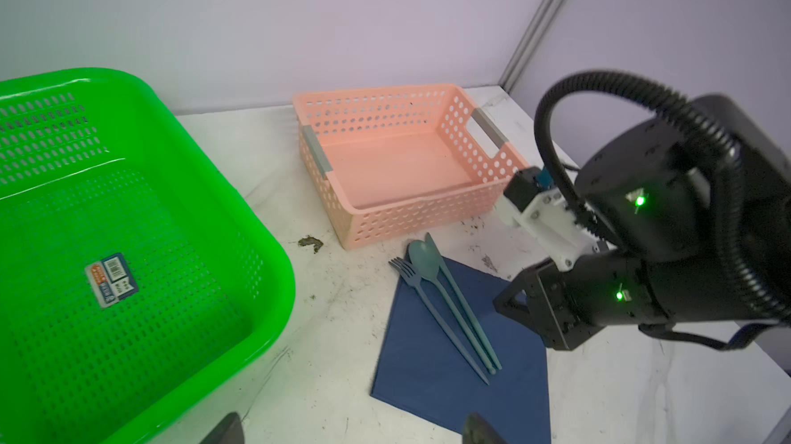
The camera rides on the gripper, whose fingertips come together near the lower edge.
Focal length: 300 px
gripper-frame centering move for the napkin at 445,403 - Right: 3.9 in and down: 7.3 in.
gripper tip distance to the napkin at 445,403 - 10.3 in.
